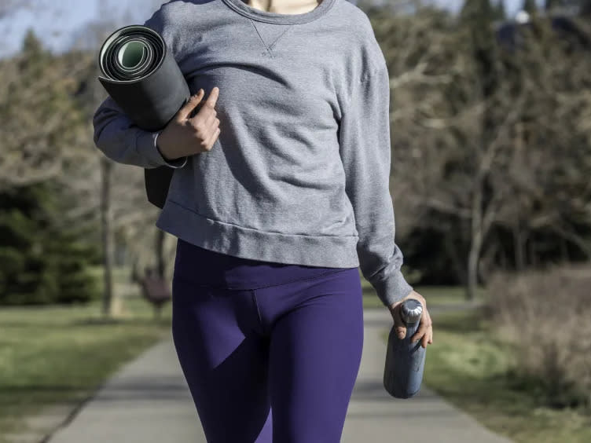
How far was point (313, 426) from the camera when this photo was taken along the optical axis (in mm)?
2389

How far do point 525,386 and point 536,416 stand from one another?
2027 mm

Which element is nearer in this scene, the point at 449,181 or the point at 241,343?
the point at 241,343

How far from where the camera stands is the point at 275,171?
2.41 metres

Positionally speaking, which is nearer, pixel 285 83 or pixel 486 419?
pixel 285 83

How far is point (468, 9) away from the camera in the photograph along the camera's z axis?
32.6 meters

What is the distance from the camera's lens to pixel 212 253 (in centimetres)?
242

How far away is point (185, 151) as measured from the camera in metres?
2.41

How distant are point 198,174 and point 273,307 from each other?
34 cm

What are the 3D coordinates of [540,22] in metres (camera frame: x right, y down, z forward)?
(8.31, -6.76, 37.36)

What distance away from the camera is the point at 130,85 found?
2328mm

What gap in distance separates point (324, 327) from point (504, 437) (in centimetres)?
463

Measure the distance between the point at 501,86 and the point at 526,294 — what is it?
67.7ft

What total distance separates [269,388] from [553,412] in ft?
19.1

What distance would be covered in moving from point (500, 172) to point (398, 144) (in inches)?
258

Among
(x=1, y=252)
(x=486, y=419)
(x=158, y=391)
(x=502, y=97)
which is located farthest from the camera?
(x=1, y=252)

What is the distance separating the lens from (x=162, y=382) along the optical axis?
9884 millimetres

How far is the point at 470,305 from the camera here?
30.0 meters

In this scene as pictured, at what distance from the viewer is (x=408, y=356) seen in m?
2.68

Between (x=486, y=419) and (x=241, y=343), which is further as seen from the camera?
(x=486, y=419)

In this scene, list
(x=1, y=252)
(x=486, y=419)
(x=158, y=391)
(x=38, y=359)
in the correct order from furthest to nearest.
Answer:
(x=1, y=252) > (x=38, y=359) > (x=158, y=391) > (x=486, y=419)

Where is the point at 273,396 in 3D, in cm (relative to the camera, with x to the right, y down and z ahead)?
(-5, 38, 241)

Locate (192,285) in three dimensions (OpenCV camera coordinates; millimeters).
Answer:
(-230, 142, 2437)
